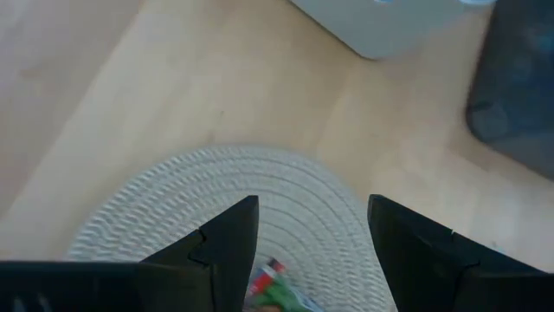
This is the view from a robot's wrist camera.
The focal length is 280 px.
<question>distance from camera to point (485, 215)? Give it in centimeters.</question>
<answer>It's about 21.9 cm away.</answer>
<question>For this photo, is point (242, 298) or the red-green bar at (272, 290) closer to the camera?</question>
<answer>Point (242, 298), it seems.</answer>
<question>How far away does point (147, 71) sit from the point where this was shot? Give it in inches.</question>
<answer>It's roughly 6.5 in from the lens.</answer>
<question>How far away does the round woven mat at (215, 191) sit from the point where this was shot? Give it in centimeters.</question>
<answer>16.0 cm from the camera.</answer>
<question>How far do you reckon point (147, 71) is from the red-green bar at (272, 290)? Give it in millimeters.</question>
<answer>My estimate is 144 mm.</answer>
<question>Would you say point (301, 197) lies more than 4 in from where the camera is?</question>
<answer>yes</answer>
